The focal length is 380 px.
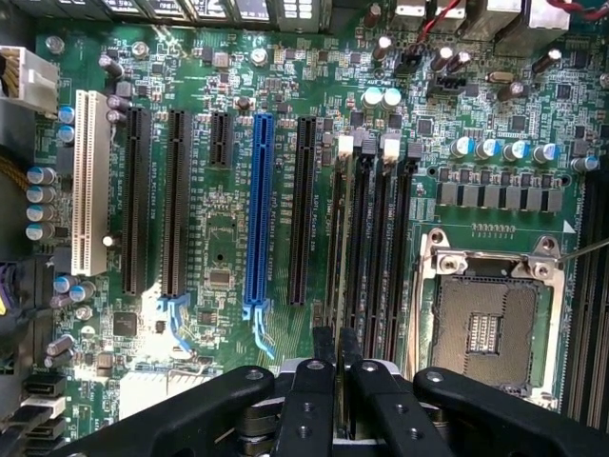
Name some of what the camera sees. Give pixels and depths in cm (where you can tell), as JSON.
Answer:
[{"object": "ram", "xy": [339, 346]}, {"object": "bare CPU socket", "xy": [485, 329], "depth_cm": 18.6}]

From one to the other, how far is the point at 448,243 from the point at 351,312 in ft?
0.19

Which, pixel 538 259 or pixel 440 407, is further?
pixel 538 259

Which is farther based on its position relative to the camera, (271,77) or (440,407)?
(271,77)

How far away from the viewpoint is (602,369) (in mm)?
186

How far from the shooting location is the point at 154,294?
187mm

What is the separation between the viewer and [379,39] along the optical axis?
0.17 m

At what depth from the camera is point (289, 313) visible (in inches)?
7.36

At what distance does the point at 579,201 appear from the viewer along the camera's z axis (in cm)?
18.3

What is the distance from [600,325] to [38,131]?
29.2 cm

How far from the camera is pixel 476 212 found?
183 mm

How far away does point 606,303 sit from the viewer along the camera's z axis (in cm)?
18.3

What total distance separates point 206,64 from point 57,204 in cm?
10.0

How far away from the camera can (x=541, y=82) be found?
18.0cm

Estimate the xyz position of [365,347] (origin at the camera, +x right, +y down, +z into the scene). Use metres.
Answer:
(0.031, 0.056, 0.184)

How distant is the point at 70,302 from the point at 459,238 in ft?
0.63

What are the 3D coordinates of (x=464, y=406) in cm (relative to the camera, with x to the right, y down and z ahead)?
(3.9, 4.2, 9.0)
